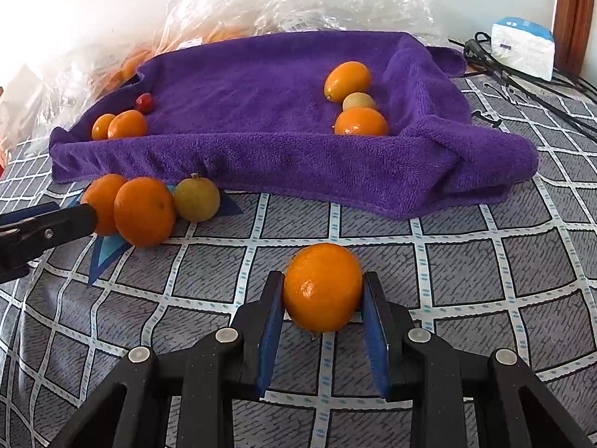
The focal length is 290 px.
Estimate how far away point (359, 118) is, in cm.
16.8
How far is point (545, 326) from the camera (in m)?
0.095
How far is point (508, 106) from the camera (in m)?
0.218
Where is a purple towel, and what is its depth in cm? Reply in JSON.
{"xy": [269, 157], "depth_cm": 15.5}
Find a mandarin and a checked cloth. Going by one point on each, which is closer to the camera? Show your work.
Mandarin: pixel (323, 286), depth ≈ 10.0 cm
Checked cloth: pixel (459, 276), depth ≈ 12.4 cm
Depths: 10.0 < 12.4
Closer: mandarin
